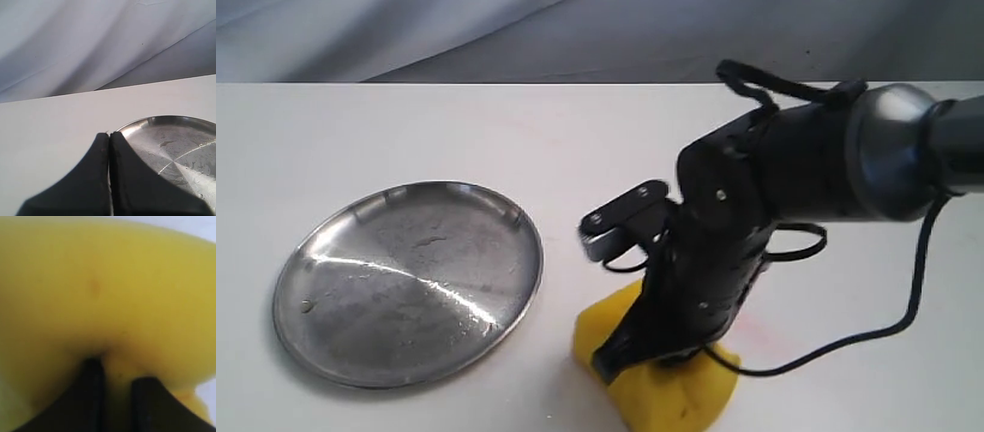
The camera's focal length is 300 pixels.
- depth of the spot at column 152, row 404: 81 mm.
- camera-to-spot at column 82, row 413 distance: 75 mm.
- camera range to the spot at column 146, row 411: 78 mm.
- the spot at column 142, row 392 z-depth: 89 mm.
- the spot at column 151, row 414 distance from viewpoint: 76 mm.
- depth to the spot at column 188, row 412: 78 mm.
